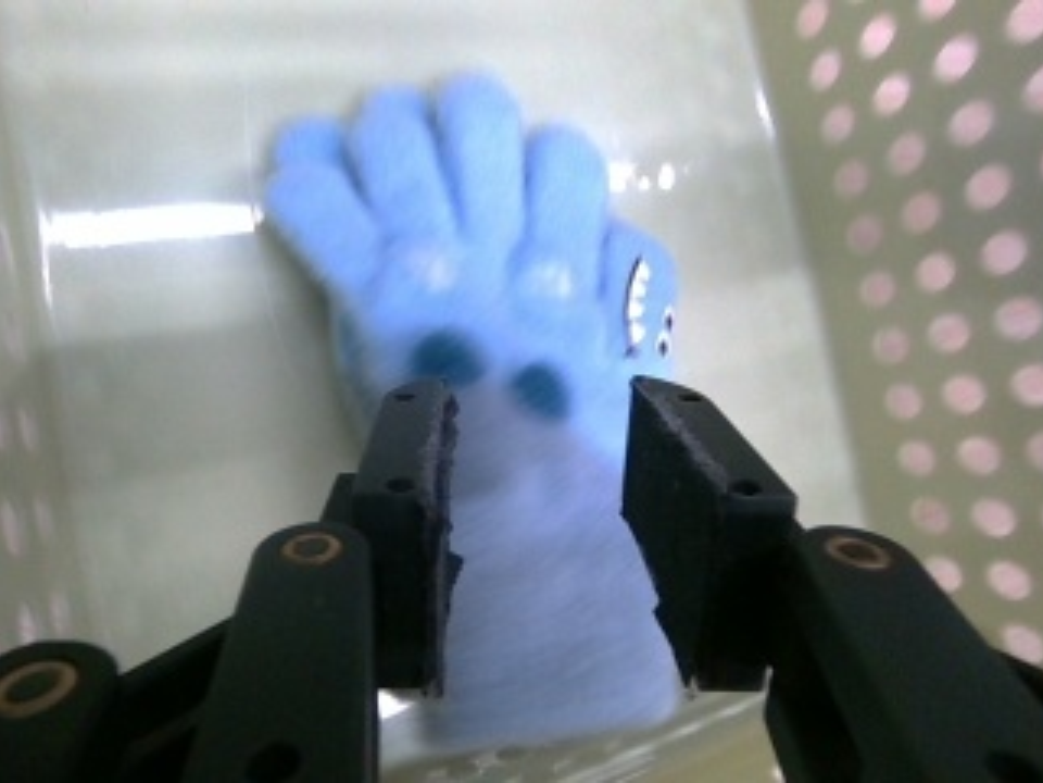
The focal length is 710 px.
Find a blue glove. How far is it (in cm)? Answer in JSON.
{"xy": [500, 291], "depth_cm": 13.4}
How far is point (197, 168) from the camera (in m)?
0.152
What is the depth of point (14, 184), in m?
0.138
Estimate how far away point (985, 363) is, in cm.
16.5
